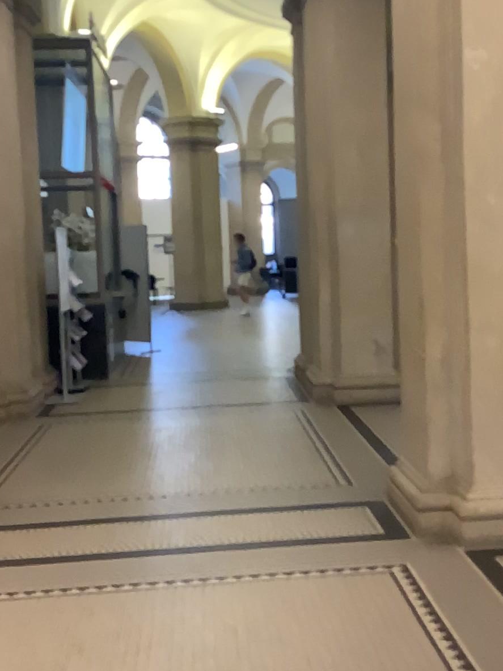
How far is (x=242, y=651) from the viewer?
11.5 ft

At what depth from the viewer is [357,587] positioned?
4088 mm

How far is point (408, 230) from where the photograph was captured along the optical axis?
480 centimetres

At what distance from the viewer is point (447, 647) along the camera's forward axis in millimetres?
3458

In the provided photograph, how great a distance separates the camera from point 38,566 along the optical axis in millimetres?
4469

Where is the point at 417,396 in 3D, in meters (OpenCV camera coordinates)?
(0.92, 0.34, 4.94)

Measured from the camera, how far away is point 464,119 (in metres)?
4.40

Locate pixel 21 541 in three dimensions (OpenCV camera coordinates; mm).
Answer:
(-1195, 1067, 4755)

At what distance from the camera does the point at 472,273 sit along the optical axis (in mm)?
4492

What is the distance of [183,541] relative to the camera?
186 inches

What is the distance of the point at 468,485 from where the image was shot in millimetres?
4611

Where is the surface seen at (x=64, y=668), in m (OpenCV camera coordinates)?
(-0.69, 1.24, 3.42)
